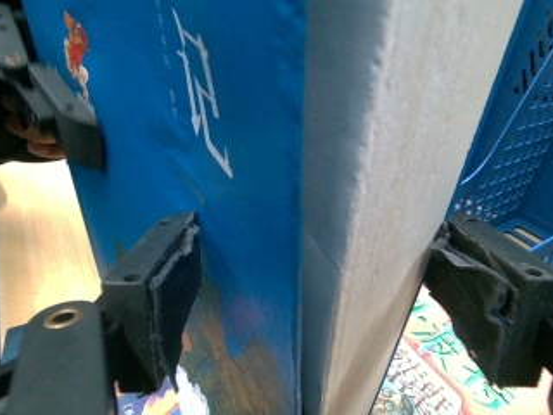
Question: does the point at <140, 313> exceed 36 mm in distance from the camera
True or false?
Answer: True

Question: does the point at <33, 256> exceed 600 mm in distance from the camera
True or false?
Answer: False

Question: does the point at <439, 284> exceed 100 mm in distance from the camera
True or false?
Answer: False

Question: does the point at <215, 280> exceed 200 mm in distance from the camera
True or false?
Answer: False

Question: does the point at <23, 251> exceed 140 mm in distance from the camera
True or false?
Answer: True

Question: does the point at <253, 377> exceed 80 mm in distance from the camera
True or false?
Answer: True

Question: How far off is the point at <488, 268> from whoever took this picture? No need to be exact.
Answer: Around 73 mm.

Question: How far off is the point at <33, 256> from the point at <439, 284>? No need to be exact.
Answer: It's about 351 mm.

